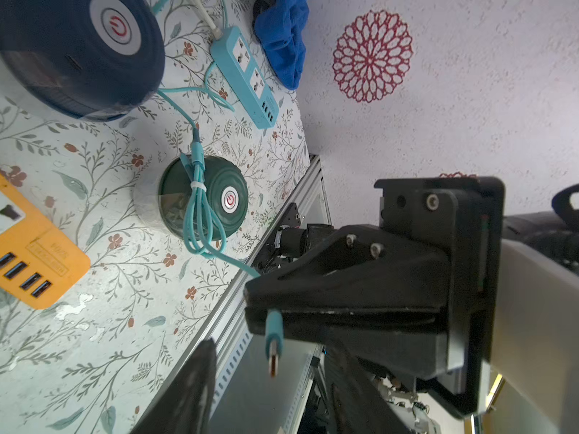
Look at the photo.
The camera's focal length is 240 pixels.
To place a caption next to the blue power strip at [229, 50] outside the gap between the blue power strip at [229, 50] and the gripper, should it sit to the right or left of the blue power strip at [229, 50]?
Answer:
left
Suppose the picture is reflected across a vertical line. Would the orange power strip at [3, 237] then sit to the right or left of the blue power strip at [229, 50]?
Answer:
right
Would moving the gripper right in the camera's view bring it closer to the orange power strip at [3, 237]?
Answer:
no
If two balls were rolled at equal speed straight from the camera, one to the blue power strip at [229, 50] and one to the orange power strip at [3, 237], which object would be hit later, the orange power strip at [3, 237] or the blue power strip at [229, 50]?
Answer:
the blue power strip
